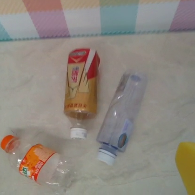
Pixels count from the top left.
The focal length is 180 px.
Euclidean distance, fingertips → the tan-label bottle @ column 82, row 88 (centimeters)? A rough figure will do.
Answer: My estimate: 25 centimeters.
